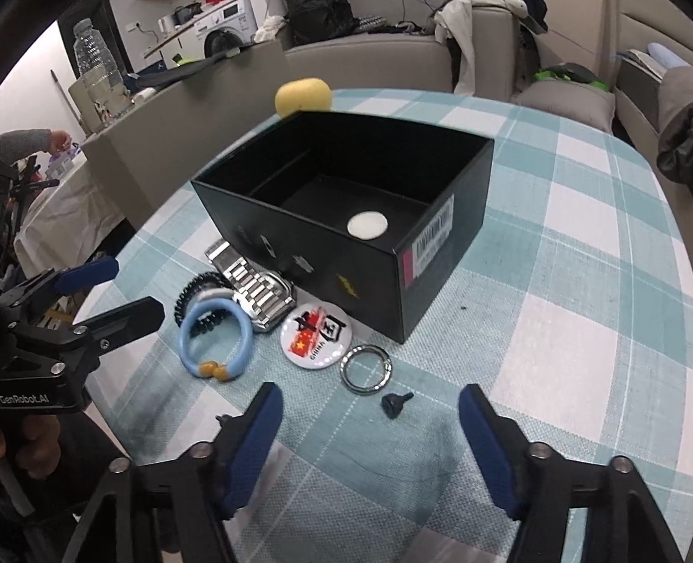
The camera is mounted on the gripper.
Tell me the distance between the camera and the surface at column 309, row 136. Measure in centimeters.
roughly 25.3 centimeters
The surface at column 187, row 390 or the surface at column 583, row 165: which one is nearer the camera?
the surface at column 187, row 390
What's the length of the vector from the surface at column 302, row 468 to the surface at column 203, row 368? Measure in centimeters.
roughly 8.7 centimeters
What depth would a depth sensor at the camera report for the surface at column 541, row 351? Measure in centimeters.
roughly 14.4 centimeters
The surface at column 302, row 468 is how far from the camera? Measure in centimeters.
roughly 13.3 centimeters
